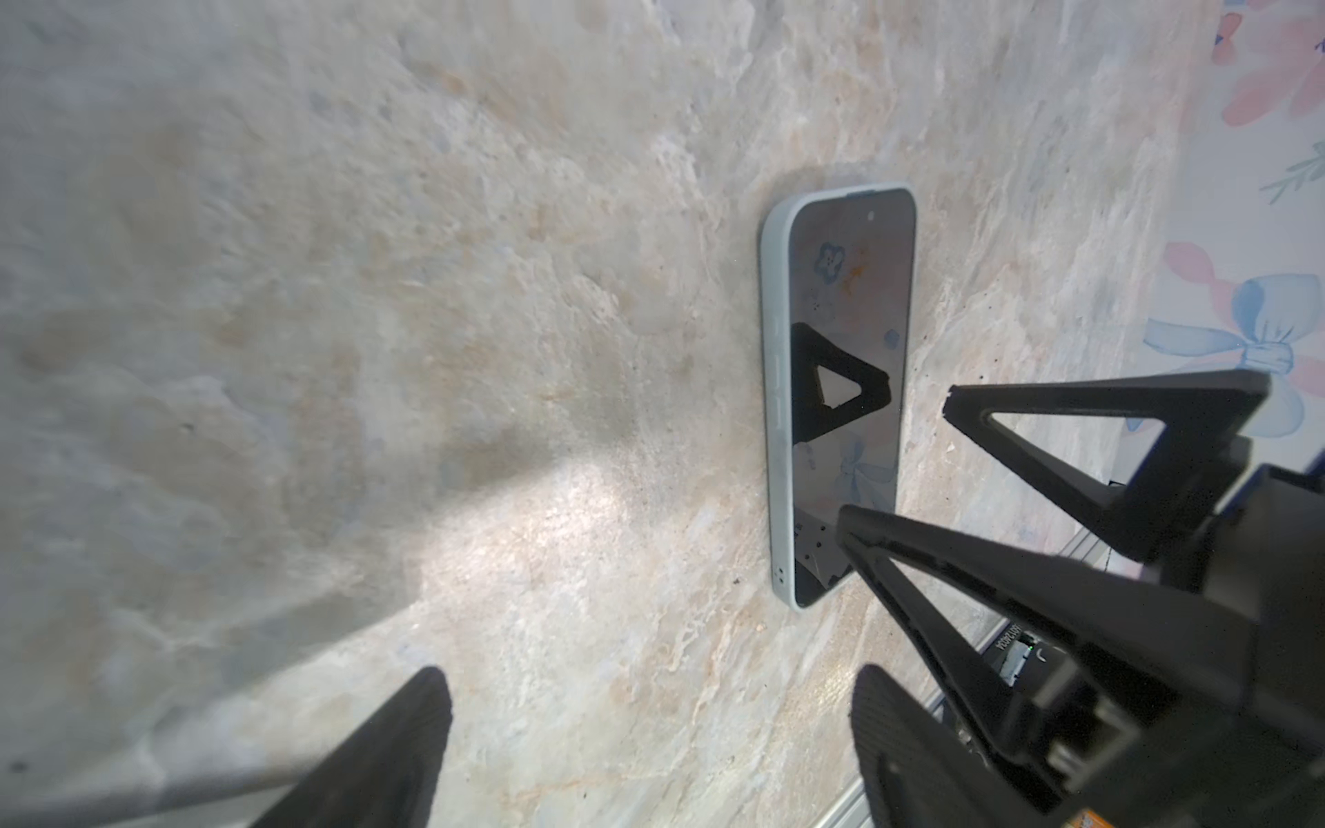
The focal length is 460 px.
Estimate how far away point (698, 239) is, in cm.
13.5
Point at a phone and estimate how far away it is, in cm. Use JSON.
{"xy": [839, 237], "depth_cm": 15.4}
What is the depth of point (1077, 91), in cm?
25.3
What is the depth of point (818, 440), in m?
0.176
